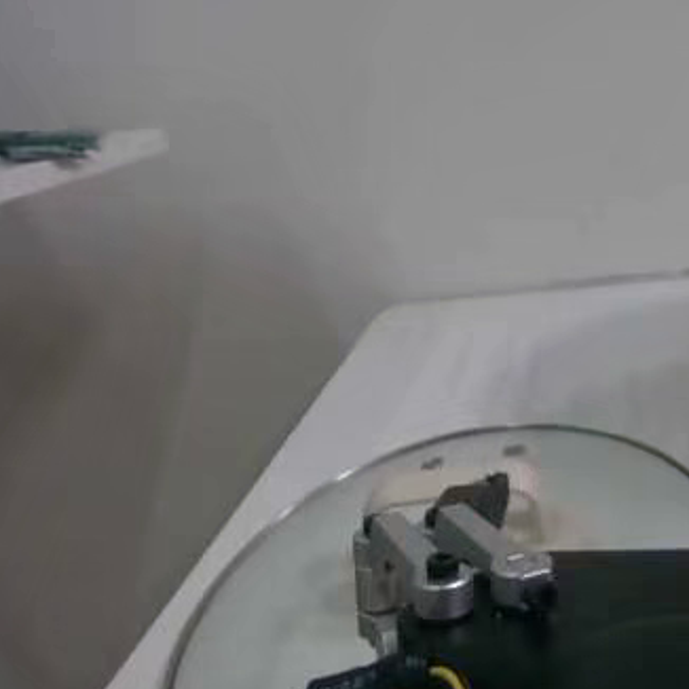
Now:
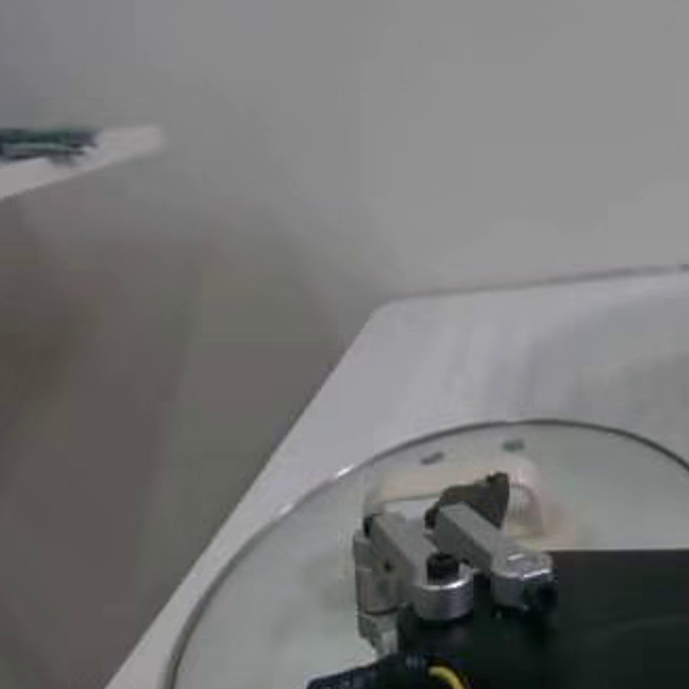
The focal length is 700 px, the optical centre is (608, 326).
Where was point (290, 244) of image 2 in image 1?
[293, 247]
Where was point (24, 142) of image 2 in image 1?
[28, 145]
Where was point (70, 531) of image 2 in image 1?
[71, 533]
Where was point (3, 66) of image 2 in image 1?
[9, 69]
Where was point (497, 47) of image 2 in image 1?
[500, 53]
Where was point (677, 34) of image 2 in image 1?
[680, 41]
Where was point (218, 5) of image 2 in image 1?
[223, 10]
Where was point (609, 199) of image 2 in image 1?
[611, 205]
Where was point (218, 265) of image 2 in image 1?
[221, 268]
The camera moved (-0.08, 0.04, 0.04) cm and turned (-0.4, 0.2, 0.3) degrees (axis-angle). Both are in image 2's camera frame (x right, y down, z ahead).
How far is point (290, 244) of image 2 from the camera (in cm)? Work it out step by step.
Match in image 1: (293, 247)
Lens distortion: small
Corrected for the turn = (293, 247) rotated by (0.4, -0.2, -0.3) degrees = (289, 244)
Disparity in x = 289 - 290 = -1 px, too small to triangulate
Estimated depth ≈ 71.1 cm
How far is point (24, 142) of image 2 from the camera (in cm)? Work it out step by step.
Match in image 1: (28, 145)
Lens distortion: too large to triangulate
Estimated depth ≈ 45.3 cm
